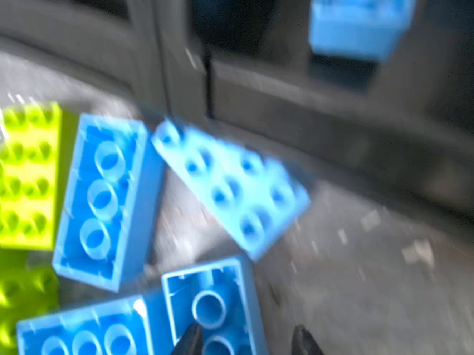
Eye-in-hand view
[request] Find an upturned blue brick. Give the pixel, then the depth in centimetres.
[reply] [218, 310], 9 centimetres
